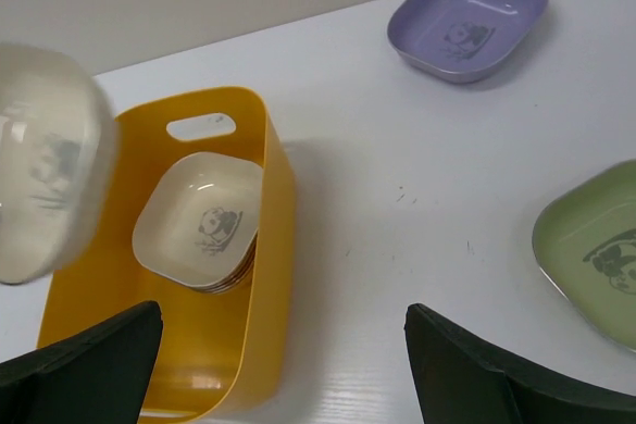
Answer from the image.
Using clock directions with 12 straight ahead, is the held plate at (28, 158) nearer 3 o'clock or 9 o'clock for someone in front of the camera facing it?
3 o'clock

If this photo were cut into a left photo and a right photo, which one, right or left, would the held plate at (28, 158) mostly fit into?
left

